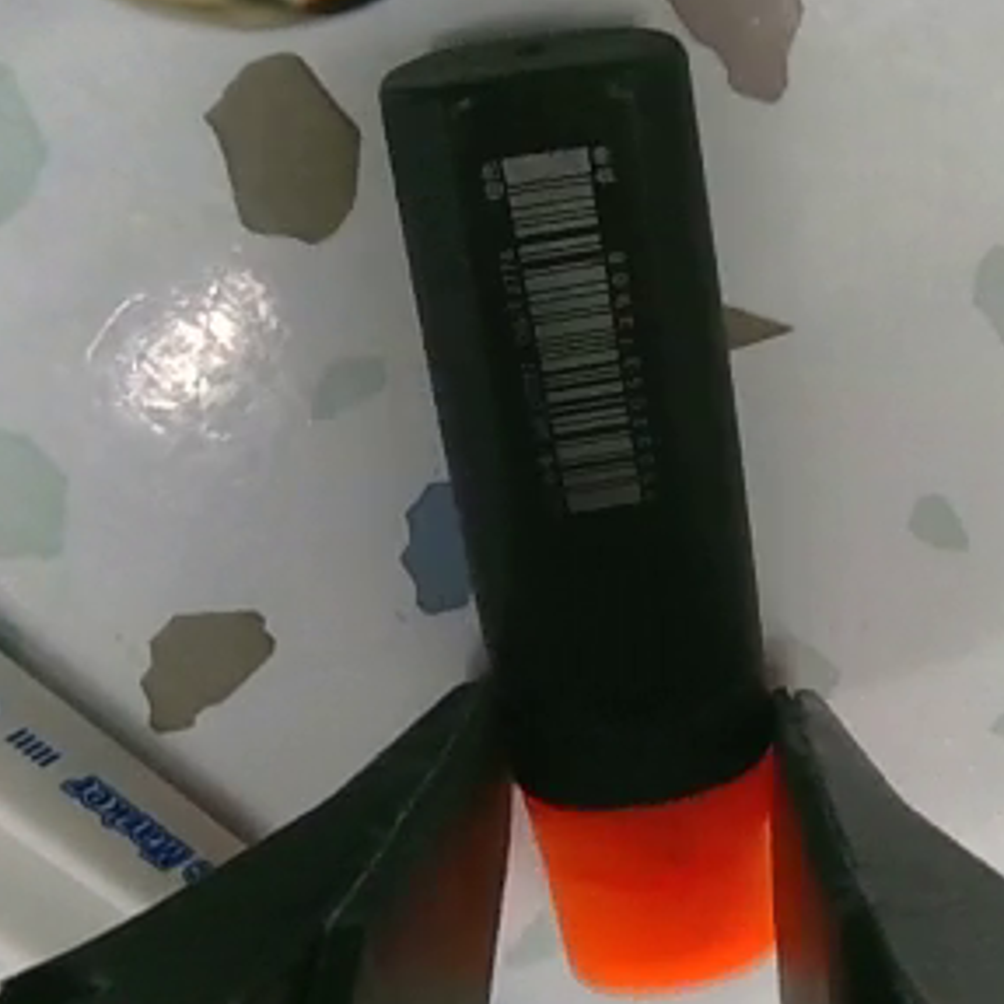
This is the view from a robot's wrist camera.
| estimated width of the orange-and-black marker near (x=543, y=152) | 25 millimetres |
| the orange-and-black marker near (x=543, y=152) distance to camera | 106 millimetres |
